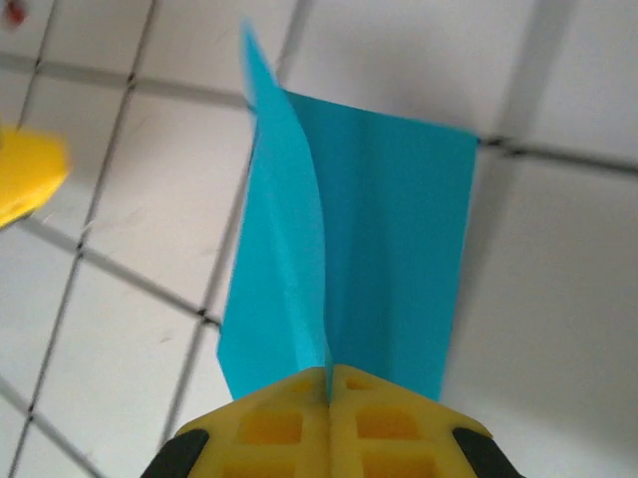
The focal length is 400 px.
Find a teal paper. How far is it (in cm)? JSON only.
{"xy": [349, 254], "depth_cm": 15.1}
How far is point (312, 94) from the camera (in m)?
0.168
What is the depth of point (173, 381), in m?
0.184
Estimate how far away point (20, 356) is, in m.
0.239
